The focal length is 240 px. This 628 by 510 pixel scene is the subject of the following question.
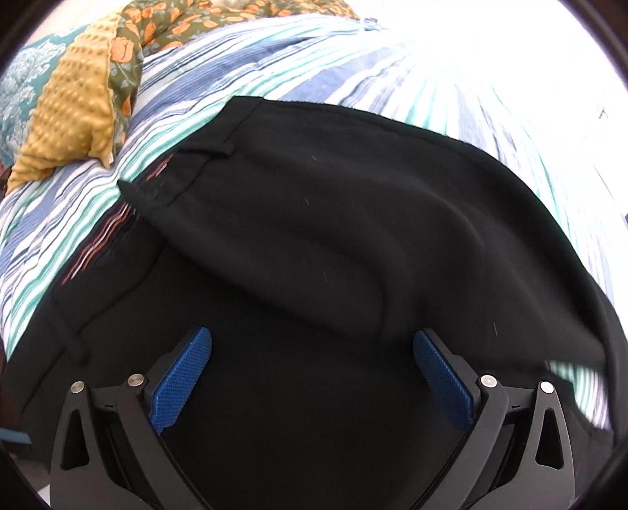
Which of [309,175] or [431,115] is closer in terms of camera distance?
[309,175]

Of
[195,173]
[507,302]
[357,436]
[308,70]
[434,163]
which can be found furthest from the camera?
[308,70]

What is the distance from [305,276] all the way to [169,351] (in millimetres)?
74

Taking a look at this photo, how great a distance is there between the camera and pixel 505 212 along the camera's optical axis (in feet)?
0.451

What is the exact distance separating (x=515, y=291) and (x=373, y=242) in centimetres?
9.6

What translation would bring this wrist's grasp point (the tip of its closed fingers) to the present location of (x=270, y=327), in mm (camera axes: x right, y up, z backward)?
(-17, 5, 28)

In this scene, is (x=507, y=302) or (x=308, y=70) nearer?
(x=507, y=302)

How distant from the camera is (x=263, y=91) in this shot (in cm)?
23.5

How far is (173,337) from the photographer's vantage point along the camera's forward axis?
0.095 metres

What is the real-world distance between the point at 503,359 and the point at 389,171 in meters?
0.136

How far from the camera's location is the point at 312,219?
117 millimetres

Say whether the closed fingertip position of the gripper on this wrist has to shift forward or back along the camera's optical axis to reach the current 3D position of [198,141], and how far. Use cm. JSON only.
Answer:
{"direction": "forward", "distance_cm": 2.6}

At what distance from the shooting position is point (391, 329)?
0.105 m

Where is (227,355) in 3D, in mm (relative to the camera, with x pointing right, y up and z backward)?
(-37, -42, -96)

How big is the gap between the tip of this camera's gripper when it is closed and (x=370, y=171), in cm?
9.8

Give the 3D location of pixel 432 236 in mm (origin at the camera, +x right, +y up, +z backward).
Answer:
(65, 12, -118)

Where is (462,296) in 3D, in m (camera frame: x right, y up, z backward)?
(0.078, -0.019, -0.106)

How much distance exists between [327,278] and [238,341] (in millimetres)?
49

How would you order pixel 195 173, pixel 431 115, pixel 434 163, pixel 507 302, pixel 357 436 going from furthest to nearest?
pixel 431 115 > pixel 434 163 > pixel 195 173 > pixel 507 302 > pixel 357 436

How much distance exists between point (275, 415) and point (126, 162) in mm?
240

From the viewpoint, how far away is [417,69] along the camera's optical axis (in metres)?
0.354

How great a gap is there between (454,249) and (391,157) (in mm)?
83

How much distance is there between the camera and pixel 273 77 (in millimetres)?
254

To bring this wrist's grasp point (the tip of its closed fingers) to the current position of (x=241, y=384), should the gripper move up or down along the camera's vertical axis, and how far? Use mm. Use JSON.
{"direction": "down", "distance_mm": 19}

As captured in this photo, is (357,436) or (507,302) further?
(507,302)

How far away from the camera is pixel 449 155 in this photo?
0.159 m

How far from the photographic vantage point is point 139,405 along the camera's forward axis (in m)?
0.049
